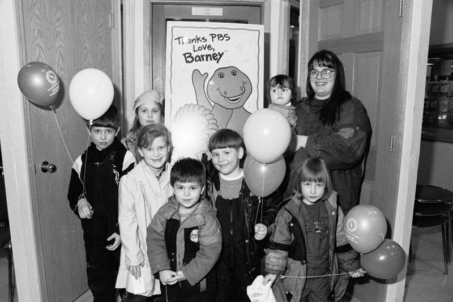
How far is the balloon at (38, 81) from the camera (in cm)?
186.1
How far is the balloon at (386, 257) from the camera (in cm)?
185.4
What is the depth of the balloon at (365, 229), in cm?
178.9
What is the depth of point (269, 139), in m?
1.747
